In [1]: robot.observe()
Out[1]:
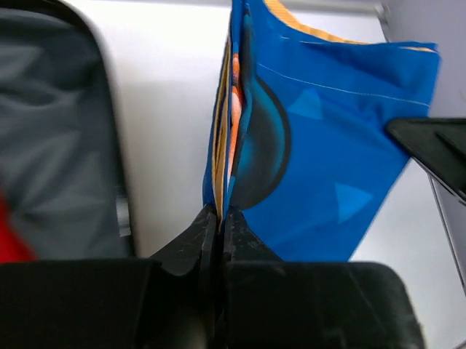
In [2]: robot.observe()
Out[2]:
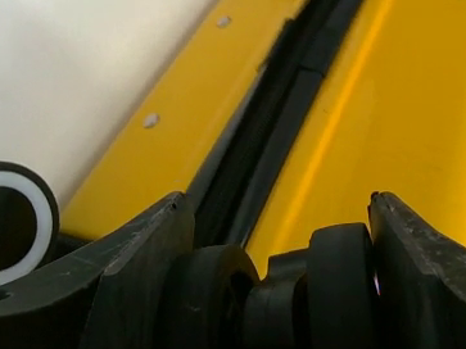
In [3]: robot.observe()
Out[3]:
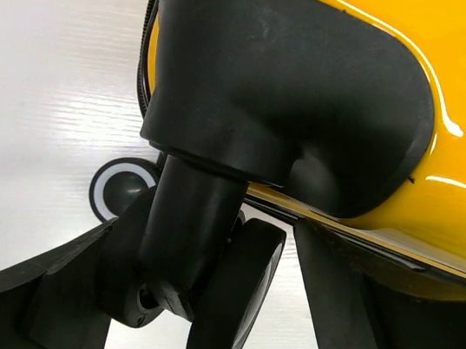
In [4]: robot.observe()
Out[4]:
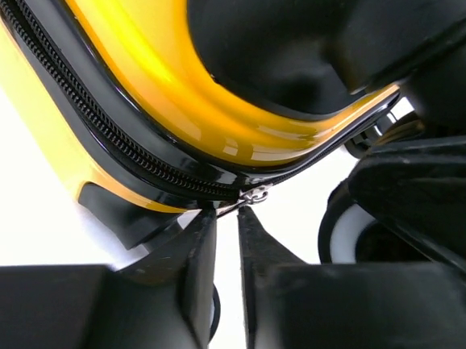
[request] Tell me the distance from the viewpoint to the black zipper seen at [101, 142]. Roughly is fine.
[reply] 0.12 meters.
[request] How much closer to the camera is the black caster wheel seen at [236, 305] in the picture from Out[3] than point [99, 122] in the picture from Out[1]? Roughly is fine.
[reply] 0.26 meters.
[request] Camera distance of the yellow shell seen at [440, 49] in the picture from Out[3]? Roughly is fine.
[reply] 0.08 meters.
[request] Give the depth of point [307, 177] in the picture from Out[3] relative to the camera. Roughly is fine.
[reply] 0.10 meters.
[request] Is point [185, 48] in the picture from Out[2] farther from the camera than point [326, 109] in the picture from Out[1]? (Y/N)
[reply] Y.
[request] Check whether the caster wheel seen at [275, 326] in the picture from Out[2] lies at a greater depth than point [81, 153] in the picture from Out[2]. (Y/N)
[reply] N.
